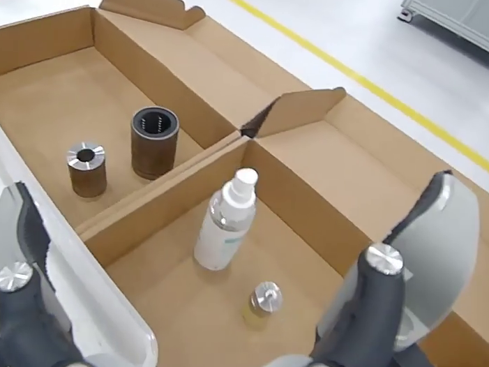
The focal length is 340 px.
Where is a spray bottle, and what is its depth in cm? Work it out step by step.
Pixel: (225, 225)
Edges: (205, 211), (250, 226)
Size in pixels = √((250 − 205)² + (226 − 211)²) = 47 px
Real size ≈ 3.9 cm
Depth = focal length × real size ÷ size in pixels = 340 × 3.9 ÷ 47 = 28.2 cm
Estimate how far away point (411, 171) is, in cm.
46.6
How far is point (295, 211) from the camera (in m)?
0.367
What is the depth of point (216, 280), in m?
0.330
